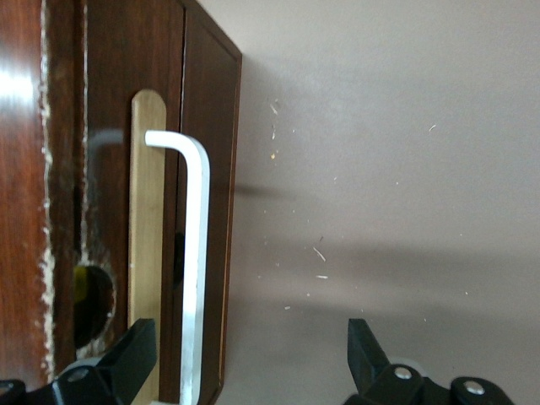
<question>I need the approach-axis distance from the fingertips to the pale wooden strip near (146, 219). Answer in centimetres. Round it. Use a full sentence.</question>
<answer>Depth-wise, along the approach, the pale wooden strip near (146, 219) lies in front of the fingers by 1 cm.</answer>
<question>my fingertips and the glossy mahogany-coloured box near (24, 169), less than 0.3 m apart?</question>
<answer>Yes.</answer>
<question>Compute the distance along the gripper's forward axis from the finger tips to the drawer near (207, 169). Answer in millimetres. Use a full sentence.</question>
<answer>The remaining forward travel before the fingers are even with the drawer near (207, 169) is 11 mm.</answer>
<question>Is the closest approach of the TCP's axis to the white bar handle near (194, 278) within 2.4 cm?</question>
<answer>No.</answer>
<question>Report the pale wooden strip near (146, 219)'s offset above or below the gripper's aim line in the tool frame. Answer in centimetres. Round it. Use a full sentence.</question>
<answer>The TCP, moving up or down in the gripper's own frame to center on the pale wooden strip near (146, 219), needs to go 5 cm up.</answer>
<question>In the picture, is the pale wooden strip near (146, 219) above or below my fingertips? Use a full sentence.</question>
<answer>In the picture, the pale wooden strip near (146, 219) is above the fingertips.</answer>
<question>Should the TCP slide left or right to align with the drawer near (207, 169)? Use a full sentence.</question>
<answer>Compared with the jaws, the drawer near (207, 169) is off to the left.</answer>
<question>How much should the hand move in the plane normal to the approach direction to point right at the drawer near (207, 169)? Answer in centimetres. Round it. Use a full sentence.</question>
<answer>The in-plane displacement from the gripper axis to the drawer near (207, 169) amounts to 2 cm left and 8 cm up.</answer>
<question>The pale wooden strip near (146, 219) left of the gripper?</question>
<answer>Yes.</answer>
